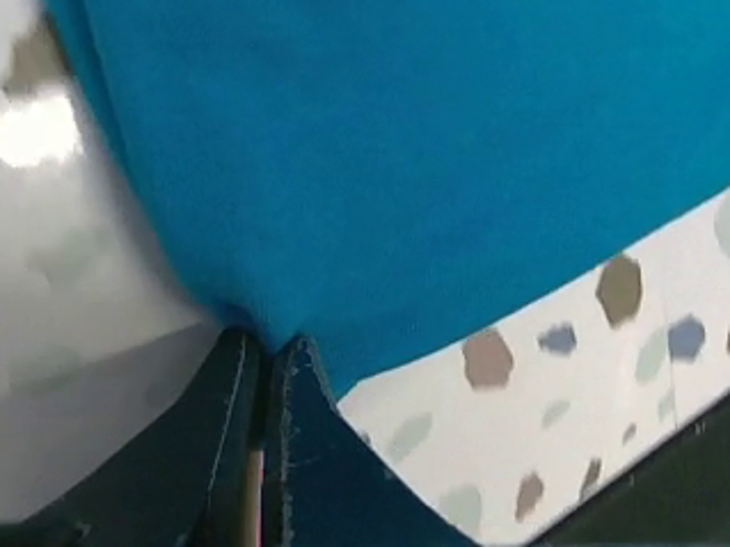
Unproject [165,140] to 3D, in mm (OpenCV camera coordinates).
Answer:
(-30, -20, 133)

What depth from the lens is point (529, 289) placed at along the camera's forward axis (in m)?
0.189

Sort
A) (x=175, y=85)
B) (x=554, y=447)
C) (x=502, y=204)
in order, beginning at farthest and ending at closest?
(x=554, y=447)
(x=502, y=204)
(x=175, y=85)

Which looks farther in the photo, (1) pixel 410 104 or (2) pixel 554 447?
(2) pixel 554 447

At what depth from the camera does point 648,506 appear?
9.30 inches

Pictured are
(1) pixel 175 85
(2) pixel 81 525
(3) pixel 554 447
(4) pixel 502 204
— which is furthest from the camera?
(3) pixel 554 447

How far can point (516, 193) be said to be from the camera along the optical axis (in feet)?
0.581

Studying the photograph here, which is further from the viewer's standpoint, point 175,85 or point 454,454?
point 454,454

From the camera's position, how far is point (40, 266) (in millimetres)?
131

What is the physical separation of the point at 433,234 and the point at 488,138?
0.021 m

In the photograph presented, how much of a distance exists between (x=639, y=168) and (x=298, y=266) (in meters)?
0.087

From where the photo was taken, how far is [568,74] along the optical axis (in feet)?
0.575

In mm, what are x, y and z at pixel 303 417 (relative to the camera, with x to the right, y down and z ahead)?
(-7, 17, 104)

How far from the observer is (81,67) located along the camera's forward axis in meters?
0.125

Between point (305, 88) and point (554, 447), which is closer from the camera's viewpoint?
point (305, 88)

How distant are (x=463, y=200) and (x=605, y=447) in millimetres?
86

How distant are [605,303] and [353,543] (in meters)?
0.182

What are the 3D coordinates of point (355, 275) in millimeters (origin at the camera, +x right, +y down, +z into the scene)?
(-2, 0, 160)

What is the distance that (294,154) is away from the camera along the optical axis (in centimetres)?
14.6

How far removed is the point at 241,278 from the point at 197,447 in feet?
0.180

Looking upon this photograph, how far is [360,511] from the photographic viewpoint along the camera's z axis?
7.9 centimetres

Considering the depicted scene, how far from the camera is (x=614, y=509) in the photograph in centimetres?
22.9

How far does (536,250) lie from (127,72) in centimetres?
9.5
